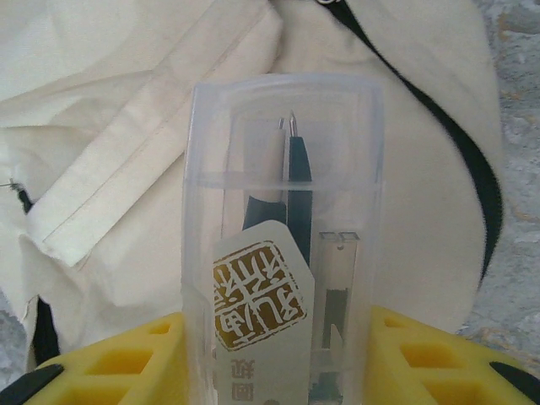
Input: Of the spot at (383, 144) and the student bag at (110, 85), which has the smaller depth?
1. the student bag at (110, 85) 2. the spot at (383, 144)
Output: 2
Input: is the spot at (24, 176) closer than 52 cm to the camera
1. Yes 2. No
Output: 1
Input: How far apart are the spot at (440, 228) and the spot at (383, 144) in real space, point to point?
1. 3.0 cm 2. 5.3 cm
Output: 2
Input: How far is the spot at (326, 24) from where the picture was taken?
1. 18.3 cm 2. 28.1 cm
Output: 1
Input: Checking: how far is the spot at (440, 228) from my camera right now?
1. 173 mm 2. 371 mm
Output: 1
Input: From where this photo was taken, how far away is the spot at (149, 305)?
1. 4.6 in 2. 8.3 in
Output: 2
